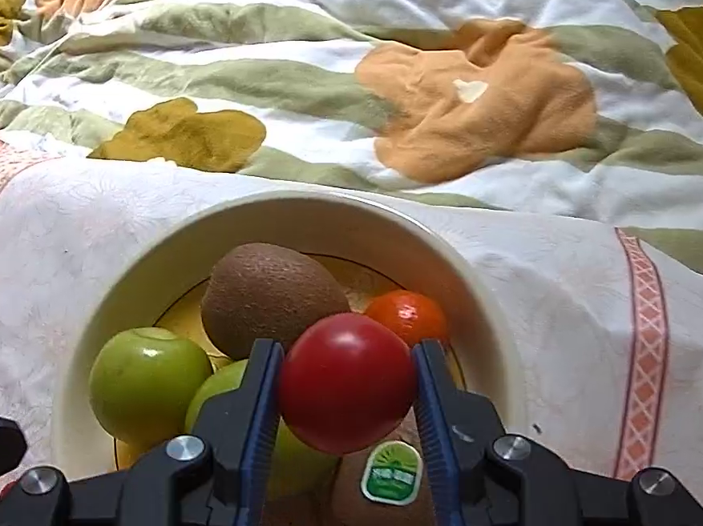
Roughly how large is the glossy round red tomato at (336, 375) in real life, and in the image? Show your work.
Real size ≈ 3.0 cm
Edges: (299, 338), (392, 431)
Size in the image = √((392 − 299)² + (431 − 338)²) = 132 px
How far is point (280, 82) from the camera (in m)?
0.578
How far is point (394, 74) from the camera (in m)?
0.552
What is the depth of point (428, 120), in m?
0.508
